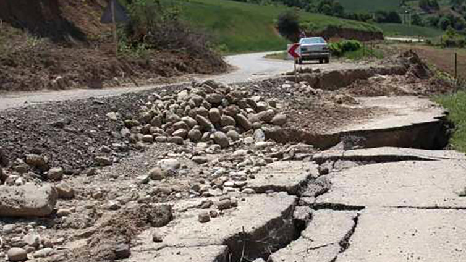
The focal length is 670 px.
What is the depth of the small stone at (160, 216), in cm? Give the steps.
Edge pixels: (147, 215), (173, 215)
Real size ≈ 20.0 cm
Size in the image = 173 − 147 = 26 px
Distance = focal length × real size / size in the image = 670 × 20.0 / 26 = 515.4 cm
